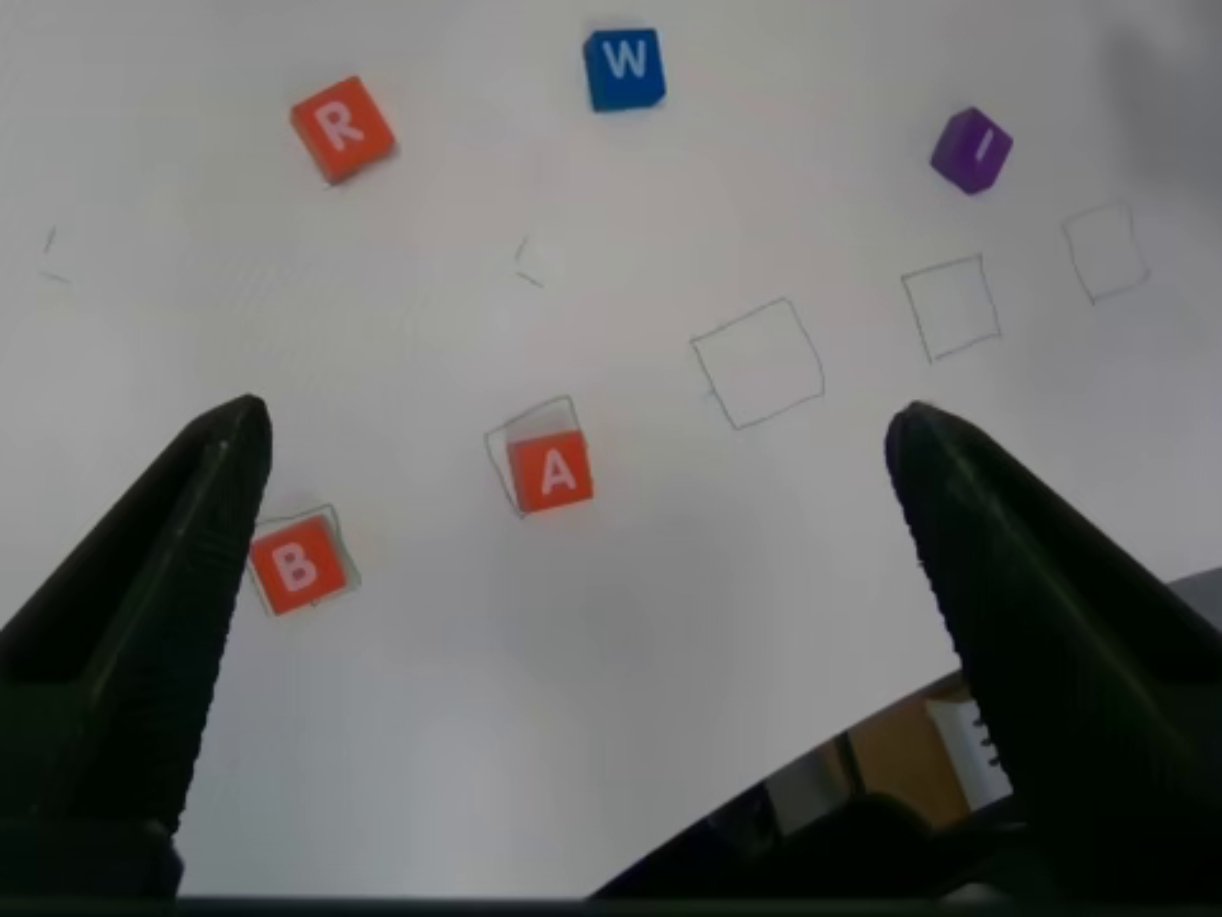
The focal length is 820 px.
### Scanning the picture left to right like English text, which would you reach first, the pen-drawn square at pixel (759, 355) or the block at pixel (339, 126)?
The block.

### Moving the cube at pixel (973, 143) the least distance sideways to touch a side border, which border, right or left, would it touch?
Right.

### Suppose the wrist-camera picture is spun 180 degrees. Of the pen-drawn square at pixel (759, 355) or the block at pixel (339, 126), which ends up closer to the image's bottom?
The block.

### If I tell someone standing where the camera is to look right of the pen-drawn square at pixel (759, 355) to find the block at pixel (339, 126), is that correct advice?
No.

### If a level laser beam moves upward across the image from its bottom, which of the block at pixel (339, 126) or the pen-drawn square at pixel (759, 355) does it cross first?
The pen-drawn square.

